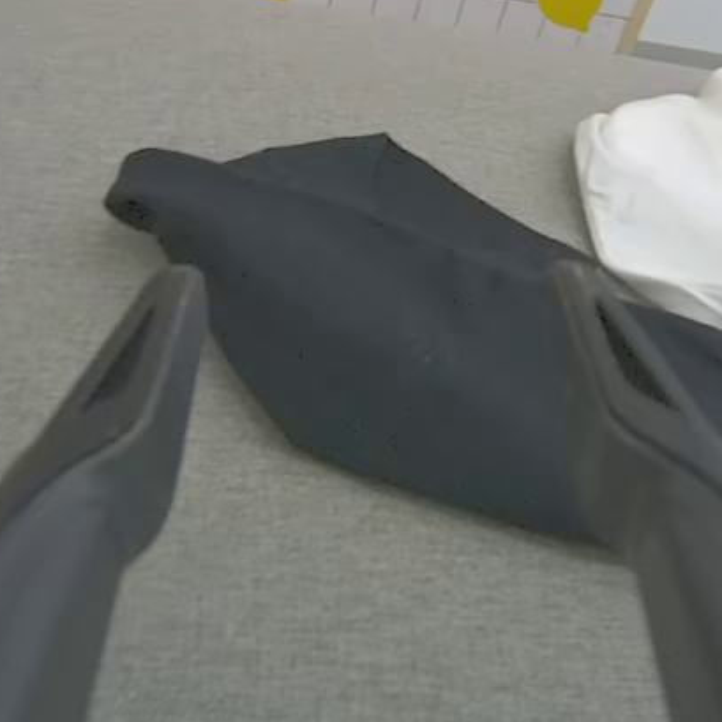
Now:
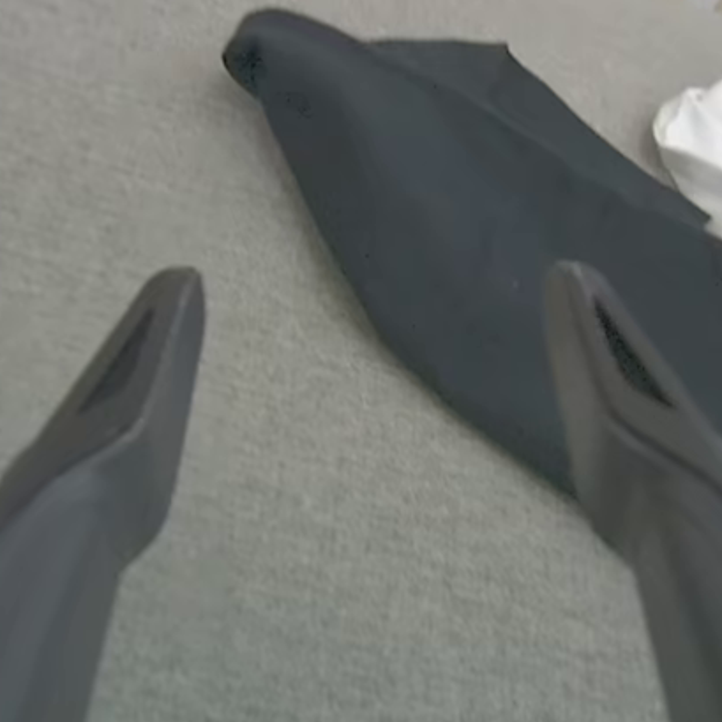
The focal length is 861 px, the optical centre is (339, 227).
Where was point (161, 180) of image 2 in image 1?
[57, 338]
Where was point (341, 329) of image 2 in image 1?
[247, 449]
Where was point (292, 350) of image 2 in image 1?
[200, 480]
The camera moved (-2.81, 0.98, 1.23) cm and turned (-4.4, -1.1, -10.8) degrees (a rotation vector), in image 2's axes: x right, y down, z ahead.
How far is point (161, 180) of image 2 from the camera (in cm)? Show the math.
In image 1: (57, 338)
Lens distortion: small
Without the rotation = (57, 338) rotated by (4.4, 1.1, 10.8) degrees = (67, 219)
Disparity in x = 67 - 161 = -94 px
Pixels from centre = 67 - 339 = -272 px
Depth = (focal length * move right - pixels from centre * move ahead) / disparity = (861 * (-2.81) - (-272) * 1.23) / (-94) = (-2419.41 - (-334.56)) / (-94) = -2084.85 / (-94) = 22.2 cm
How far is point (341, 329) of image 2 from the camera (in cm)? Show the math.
In image 1: (247, 449)
Lens distortion: small
Without the rotation = (247, 449) rotated by (4.4, 1.1, 10.8) degrees = (232, 361)
Disparity in x = 232 - 341 = -109 px
Pixels from centre = 232 - 339 = -107 px
Depth = (focal length * move right - pixels from centre * move ahead) / disparity = (861 * (-2.81) - (-107) * 1.23) / (-109) = (-2419.41 - (-131.61)) / (-109) = -2287.8 / (-109) = 21.0 cm
